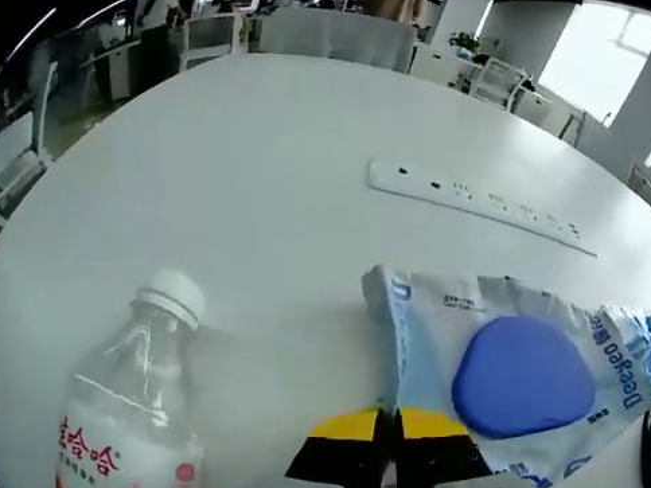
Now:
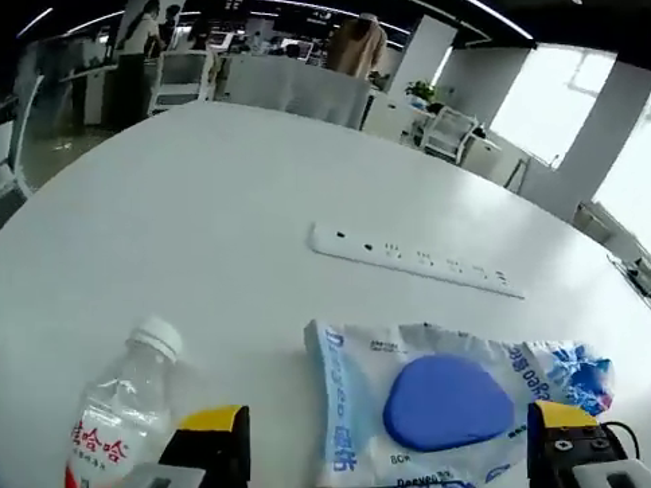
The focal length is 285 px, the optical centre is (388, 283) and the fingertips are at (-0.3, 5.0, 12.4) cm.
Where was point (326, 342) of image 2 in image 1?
[392, 294]
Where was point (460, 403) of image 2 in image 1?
[540, 379]
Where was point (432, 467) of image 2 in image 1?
[505, 458]
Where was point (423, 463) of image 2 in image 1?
[494, 452]
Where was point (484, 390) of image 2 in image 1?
[566, 364]
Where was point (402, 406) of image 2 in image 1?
[475, 380]
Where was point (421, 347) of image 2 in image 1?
[502, 305]
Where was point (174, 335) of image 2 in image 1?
[195, 292]
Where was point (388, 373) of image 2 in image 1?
[460, 336]
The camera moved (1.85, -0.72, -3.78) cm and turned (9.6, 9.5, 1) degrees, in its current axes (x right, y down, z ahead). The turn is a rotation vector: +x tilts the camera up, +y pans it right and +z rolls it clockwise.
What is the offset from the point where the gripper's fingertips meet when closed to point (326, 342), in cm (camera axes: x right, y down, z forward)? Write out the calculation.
Match in image 1: (392, 294)
Lens distortion: too large to triangulate
Estimated depth ≈ 16.9 cm
Right of the camera ≈ -3.8 cm
Down from the camera ≈ 3.6 cm
Offset = (right, down, depth) - fingertips = (-3.8, 3.6, 16.9) - (-0.3, 5.0, 12.4) = (-3.5, -1.4, 4.5) cm
Between the fingers? no
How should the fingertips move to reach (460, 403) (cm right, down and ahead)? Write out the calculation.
Match in image 1: (540, 379)
Lens distortion: too large to triangulate
Estimated depth ≈ 18.7 cm
Right of the camera ≈ 5.2 cm
Down from the camera ≈ 8.7 cm
Offset = (right, down, depth) - fingertips = (5.2, 8.7, 18.7) - (-0.3, 5.0, 12.4) = (5.5, 3.7, 6.3) cm
Between the fingers? no
